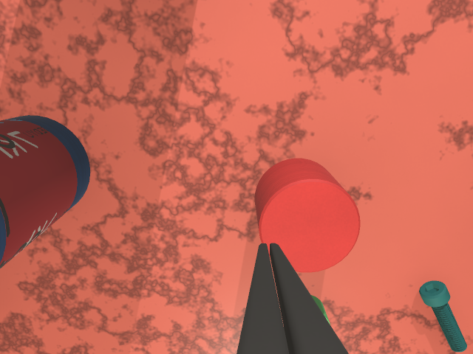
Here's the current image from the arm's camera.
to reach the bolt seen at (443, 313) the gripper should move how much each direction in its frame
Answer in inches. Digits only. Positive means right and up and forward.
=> (3.5, -2.4, 2.0)
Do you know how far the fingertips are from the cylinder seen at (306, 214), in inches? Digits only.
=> 1.3
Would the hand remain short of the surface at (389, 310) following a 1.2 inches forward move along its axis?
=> Yes
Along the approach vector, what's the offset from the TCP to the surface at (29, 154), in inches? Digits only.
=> 1.0
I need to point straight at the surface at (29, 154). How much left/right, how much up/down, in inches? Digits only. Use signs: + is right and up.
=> (-3.2, 0.9)
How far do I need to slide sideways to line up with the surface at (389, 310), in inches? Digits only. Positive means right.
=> 2.7
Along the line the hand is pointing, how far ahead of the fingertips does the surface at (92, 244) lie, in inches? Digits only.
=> 2.5
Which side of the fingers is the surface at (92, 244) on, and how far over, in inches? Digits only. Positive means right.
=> -3.1
